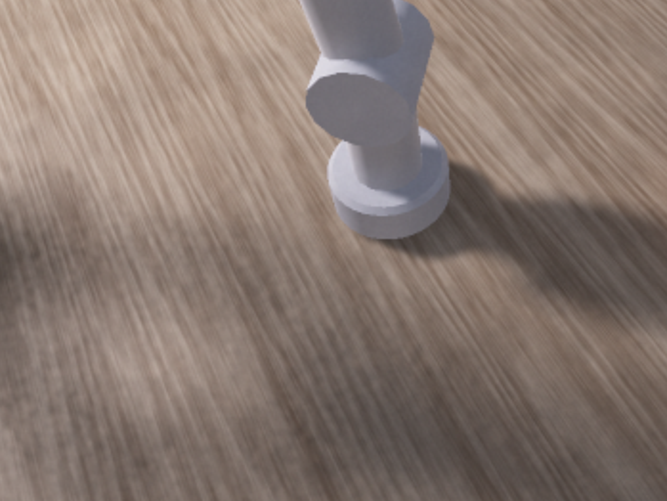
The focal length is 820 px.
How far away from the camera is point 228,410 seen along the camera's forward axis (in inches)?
20.18

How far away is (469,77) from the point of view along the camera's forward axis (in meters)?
0.63

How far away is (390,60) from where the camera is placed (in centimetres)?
44.4

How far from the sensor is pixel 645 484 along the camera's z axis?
444 mm

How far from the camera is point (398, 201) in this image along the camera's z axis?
1.739 feet

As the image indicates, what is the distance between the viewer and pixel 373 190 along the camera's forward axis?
53.8 cm

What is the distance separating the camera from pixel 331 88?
450 millimetres

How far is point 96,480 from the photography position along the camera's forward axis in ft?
1.66

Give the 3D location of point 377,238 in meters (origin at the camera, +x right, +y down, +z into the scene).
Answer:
(0.030, -0.009, 0.554)

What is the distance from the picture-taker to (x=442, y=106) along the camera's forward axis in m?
0.62
